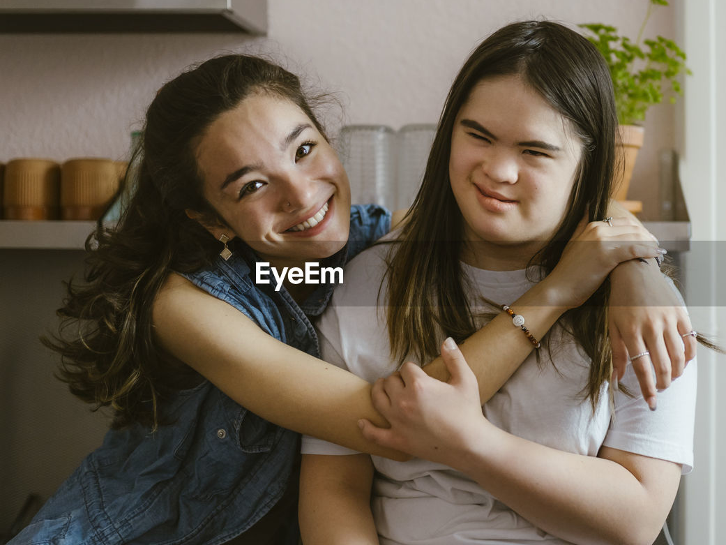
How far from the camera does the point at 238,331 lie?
92cm

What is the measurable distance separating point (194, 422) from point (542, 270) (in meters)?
0.55

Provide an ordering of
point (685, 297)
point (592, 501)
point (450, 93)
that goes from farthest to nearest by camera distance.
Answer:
point (685, 297) → point (450, 93) → point (592, 501)

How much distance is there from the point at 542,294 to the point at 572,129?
208 mm

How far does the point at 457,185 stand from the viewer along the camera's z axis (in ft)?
2.92

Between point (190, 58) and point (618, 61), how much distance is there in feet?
2.85

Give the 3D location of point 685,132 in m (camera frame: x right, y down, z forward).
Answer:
(0.63, -0.27, 1.36)

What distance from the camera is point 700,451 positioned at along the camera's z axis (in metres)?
1.39

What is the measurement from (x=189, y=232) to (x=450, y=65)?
0.70m

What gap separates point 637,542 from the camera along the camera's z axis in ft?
2.66

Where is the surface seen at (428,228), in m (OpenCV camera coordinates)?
(0.09, -0.06, 0.99)

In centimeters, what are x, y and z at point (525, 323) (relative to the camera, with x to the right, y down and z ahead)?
(20, 6, 86)

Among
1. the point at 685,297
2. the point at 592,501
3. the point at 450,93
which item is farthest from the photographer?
the point at 685,297

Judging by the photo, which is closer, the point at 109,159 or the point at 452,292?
the point at 452,292

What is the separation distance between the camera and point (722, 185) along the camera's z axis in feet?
4.56

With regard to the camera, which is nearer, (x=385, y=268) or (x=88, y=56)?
(x=385, y=268)

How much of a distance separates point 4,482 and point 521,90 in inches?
58.2

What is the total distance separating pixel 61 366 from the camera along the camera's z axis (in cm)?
157

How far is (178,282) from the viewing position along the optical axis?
0.98 metres

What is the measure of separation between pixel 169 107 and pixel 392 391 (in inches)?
19.7

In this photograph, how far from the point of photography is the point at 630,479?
81 centimetres

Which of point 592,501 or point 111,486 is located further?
point 111,486

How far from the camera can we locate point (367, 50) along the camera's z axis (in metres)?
1.46
